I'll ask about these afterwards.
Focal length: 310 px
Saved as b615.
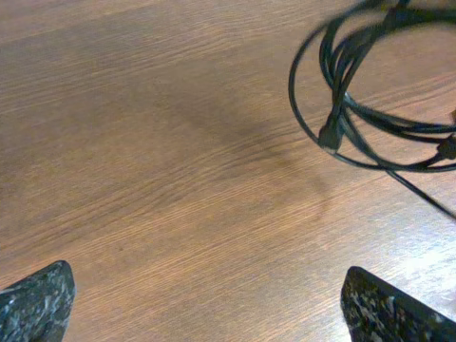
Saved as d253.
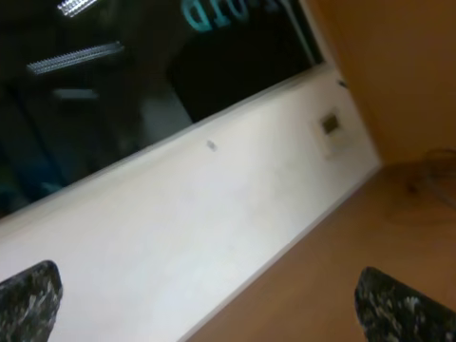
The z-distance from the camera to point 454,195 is 70.4 cm.
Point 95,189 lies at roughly 58.8 cm from the camera.
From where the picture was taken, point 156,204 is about 65.0 cm away.
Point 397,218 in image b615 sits 36.8 cm from the camera.
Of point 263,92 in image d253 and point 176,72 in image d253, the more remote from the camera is point 263,92 in image d253.
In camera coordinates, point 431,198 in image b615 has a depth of 38.1 cm.
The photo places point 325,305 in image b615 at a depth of 32.6 cm.
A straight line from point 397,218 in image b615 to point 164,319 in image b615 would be 28.5 cm long.
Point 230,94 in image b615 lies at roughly 39.5 cm from the camera.
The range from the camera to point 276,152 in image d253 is 84.5 cm.
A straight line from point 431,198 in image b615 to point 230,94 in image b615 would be 27.7 cm long.
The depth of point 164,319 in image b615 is 30.3 cm.
